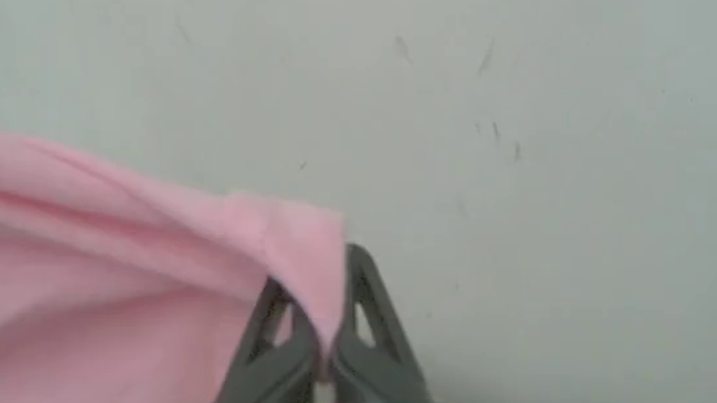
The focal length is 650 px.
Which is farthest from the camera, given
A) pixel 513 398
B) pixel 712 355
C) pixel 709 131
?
pixel 513 398

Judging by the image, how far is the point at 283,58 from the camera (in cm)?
51.4

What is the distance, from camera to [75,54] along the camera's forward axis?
0.62 meters

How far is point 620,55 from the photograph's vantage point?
407mm

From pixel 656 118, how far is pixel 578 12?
0.09m

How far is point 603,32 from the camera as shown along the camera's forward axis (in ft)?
1.32

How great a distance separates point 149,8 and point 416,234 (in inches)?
11.89

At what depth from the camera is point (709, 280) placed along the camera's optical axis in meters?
0.47

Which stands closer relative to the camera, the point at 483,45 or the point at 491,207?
the point at 483,45

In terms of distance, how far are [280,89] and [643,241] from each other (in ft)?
0.99

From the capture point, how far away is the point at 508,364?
61.2 cm

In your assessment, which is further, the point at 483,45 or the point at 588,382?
the point at 588,382

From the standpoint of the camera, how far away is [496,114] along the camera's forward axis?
0.47 meters

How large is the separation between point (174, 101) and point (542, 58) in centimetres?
33.7

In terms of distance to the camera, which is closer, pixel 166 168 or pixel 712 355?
pixel 712 355

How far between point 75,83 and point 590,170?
494mm

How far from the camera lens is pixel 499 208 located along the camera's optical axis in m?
0.51

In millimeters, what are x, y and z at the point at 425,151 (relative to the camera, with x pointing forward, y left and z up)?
(511, -51, 39)

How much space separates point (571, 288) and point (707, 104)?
0.616 ft

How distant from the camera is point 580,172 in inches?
18.31

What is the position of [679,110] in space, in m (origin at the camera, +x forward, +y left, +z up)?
(0.412, -0.199, 0.057)

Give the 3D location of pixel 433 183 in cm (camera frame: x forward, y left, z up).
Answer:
(52.6, -5.9, 1.4)

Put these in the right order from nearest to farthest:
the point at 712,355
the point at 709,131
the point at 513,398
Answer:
the point at 709,131 → the point at 712,355 → the point at 513,398
